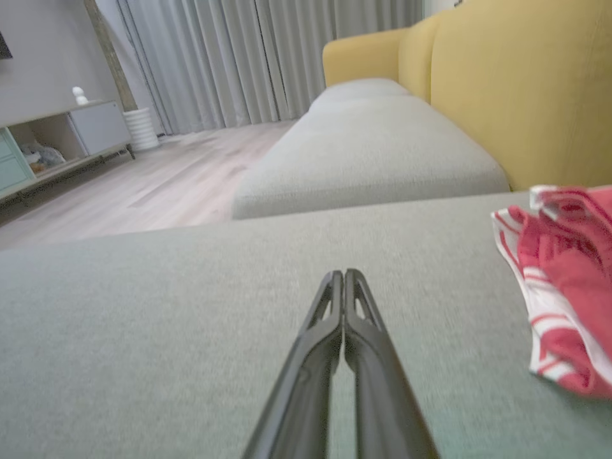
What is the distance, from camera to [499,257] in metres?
0.245

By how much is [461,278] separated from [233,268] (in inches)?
7.88

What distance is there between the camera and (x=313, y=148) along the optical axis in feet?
2.441

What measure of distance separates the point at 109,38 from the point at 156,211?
2.220m

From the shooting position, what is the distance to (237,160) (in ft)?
7.662

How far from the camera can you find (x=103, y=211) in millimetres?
1782

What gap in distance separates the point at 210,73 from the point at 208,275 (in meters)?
3.747

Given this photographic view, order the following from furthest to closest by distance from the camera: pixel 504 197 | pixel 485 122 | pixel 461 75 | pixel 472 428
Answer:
pixel 461 75 > pixel 485 122 > pixel 504 197 > pixel 472 428

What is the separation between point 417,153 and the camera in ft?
2.038

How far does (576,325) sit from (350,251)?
0.177m

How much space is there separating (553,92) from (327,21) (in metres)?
3.242

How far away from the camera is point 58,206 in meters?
2.042

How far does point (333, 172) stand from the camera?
62.0cm

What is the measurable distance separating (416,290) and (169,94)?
4074 mm

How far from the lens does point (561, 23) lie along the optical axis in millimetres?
430

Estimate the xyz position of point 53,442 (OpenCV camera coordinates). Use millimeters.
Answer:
(-143, 120, 176)

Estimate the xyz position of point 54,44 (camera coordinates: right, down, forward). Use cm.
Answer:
(-194.0, -142.6, 265.8)

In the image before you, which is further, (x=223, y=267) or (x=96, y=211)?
(x=96, y=211)

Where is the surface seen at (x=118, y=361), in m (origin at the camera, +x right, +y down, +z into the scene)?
(-0.127, 0.091, 0.220)

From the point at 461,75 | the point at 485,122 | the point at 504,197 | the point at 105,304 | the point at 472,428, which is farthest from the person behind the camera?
the point at 461,75

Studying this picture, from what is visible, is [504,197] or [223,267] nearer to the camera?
[223,267]

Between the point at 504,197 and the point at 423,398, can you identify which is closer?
the point at 423,398

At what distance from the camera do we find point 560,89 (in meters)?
0.442
